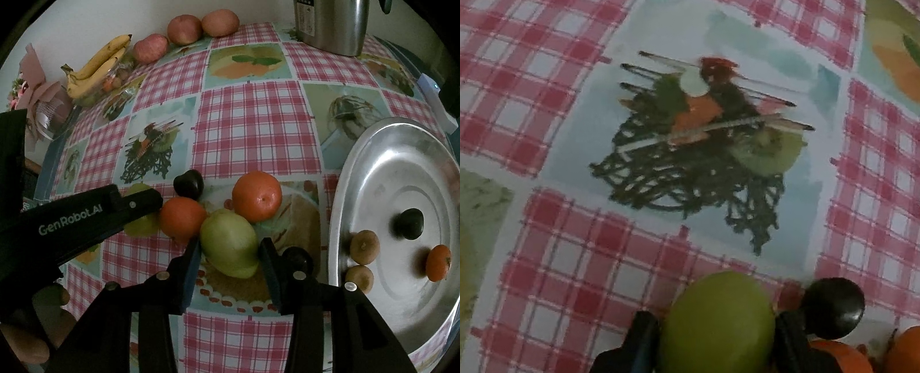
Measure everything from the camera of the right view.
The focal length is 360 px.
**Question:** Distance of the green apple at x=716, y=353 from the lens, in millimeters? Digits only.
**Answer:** 94

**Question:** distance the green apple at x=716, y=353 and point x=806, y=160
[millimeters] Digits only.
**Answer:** 103

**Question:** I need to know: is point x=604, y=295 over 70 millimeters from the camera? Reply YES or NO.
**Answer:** YES

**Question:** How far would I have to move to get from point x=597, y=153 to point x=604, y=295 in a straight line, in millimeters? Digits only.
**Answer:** 55

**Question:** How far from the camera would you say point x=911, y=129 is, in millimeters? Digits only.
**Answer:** 192

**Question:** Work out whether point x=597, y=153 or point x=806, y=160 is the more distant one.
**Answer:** point x=806, y=160

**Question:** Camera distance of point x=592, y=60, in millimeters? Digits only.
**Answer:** 148

